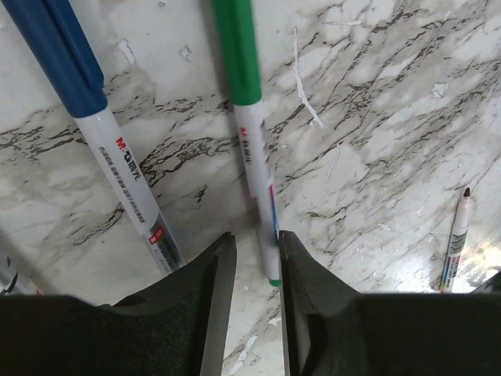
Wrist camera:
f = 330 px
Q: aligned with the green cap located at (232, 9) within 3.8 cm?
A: no
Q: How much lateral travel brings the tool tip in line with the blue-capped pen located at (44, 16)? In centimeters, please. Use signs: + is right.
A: -4.5
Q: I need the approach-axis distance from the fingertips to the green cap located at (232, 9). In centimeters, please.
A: 2.1
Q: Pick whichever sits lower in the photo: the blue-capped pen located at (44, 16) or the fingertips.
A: the fingertips
